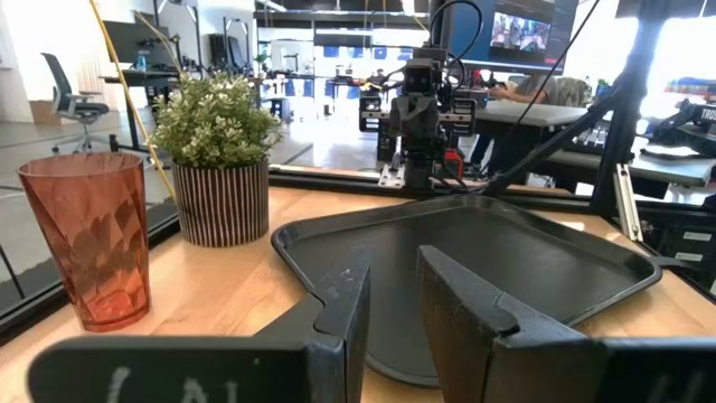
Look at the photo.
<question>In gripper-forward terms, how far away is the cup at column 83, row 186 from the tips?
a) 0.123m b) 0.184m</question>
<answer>b)</answer>
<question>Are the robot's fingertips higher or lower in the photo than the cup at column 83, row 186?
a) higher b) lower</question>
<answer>b)</answer>
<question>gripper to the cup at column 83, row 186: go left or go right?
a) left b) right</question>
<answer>a)</answer>
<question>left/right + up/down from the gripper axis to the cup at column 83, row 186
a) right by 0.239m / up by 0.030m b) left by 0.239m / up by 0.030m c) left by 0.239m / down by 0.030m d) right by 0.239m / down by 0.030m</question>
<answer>c)</answer>
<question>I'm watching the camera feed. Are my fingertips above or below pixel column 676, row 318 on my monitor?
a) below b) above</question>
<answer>b)</answer>
